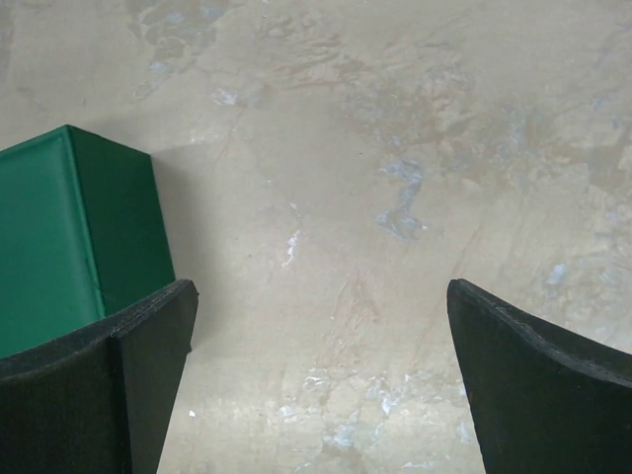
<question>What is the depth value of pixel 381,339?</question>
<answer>~313 mm</answer>
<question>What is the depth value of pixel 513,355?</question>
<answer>~97 mm</answer>
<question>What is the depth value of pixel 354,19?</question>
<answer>~329 mm</answer>
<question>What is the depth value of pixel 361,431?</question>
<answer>~314 mm</answer>
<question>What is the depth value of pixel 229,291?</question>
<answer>~345 mm</answer>
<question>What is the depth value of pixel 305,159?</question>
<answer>~334 mm</answer>
